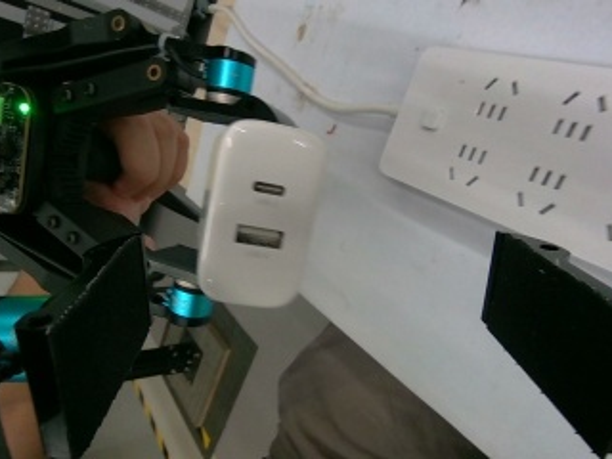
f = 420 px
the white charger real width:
2.8 cm
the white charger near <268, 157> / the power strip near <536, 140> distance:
17.9 cm
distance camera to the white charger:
10.2 cm
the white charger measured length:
4.7 cm
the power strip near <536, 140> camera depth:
21.4 cm
